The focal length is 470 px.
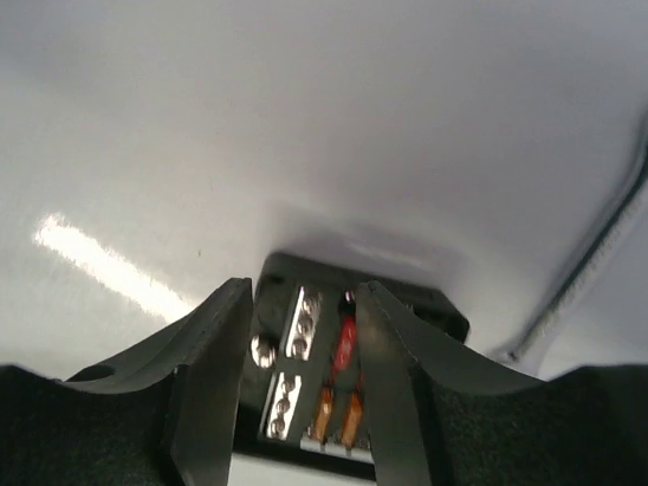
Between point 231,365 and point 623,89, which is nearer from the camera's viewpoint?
point 231,365

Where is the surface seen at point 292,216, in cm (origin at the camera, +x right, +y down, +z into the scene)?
(-1.4, -1.2, 20.9)

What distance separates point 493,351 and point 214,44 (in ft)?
0.627

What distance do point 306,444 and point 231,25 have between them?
0.182 metres

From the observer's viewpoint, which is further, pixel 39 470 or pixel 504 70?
pixel 504 70

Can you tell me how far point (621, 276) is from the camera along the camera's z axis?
22.2 centimetres

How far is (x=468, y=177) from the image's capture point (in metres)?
0.209

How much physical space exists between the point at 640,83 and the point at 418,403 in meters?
0.200

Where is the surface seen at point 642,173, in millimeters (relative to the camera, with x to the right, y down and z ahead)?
(143, -31, 209)

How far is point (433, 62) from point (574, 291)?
125 millimetres

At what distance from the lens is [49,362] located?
0.221 metres

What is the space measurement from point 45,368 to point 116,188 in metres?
0.097

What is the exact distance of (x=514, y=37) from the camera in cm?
19.5

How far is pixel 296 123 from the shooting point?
0.200m

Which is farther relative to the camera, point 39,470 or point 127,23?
point 127,23

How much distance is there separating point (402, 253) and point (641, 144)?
0.116m

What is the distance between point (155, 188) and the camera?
204 millimetres

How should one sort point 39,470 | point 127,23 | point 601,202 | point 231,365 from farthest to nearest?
point 601,202 → point 127,23 → point 231,365 → point 39,470

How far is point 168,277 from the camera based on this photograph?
21.3 cm

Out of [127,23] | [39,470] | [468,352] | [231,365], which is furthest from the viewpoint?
[127,23]

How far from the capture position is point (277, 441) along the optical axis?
204 millimetres

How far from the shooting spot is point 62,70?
0.191 metres

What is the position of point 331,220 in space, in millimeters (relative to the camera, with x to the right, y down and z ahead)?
(3, -10, 210)
